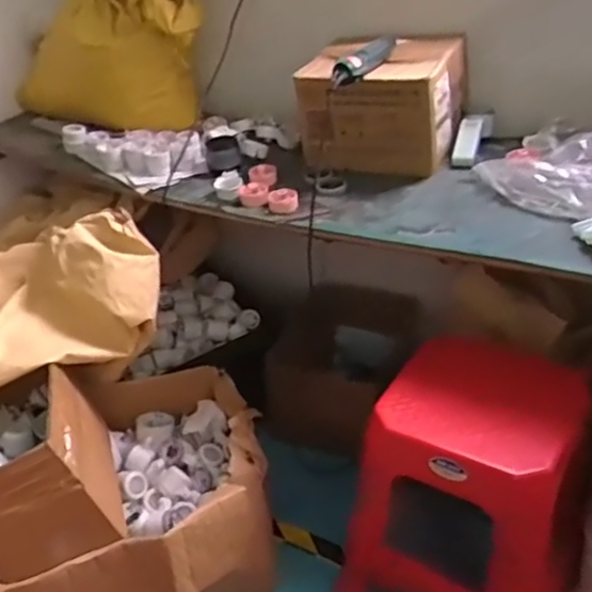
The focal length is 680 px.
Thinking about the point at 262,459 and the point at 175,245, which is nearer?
the point at 262,459

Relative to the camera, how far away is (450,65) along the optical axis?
1.277 meters

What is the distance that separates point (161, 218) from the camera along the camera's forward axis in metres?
1.639

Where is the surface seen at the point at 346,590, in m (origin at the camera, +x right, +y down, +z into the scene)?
(0.096, 0.569, 1.280)

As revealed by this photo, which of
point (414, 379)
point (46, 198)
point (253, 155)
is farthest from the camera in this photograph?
point (46, 198)

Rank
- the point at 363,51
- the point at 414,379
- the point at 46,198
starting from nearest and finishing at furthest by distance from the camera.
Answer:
the point at 414,379 < the point at 363,51 < the point at 46,198

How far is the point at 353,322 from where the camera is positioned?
69.52 inches

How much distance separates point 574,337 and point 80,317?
3.107 feet

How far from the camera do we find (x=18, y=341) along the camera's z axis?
3.993 ft

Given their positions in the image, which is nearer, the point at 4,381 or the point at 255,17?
the point at 4,381

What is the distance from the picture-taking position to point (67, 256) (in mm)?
1290

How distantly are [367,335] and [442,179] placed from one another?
58.8cm

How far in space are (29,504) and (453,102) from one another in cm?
103.0

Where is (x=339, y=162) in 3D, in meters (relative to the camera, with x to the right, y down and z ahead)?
(0.087, -0.268, 1.391)

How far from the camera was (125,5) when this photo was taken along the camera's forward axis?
1394 mm

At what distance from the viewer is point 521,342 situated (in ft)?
4.622

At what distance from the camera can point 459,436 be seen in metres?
1.041

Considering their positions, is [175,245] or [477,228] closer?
[477,228]

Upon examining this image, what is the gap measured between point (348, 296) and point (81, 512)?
0.868 meters

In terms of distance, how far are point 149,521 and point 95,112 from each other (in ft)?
3.079

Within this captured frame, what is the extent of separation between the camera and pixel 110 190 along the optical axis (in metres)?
1.491

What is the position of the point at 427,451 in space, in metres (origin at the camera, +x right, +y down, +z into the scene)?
(0.202, 0.242, 1.045)

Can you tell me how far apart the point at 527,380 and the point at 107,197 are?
0.970 metres
